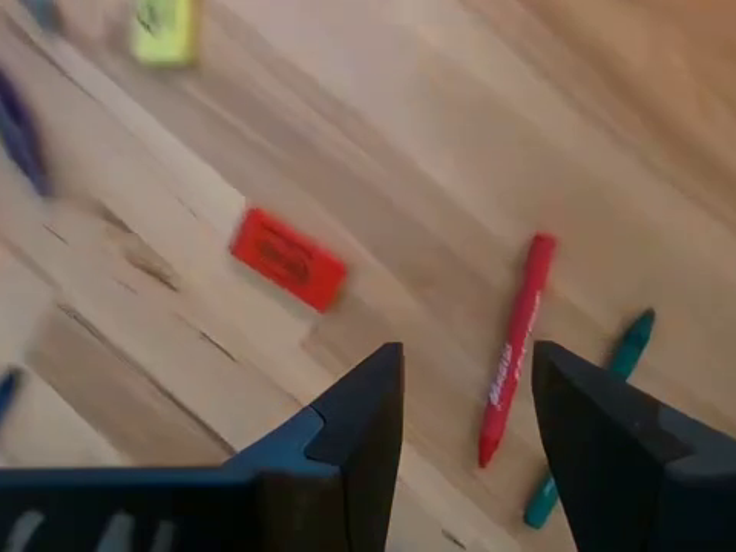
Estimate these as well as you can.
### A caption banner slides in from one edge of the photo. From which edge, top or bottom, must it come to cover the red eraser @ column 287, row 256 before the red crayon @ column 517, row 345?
top

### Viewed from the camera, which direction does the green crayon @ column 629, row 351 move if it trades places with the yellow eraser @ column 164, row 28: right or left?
left

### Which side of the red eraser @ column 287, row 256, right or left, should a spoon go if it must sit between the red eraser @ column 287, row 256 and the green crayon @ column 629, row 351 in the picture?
right

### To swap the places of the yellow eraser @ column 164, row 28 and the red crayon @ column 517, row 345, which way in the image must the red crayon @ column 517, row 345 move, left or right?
left

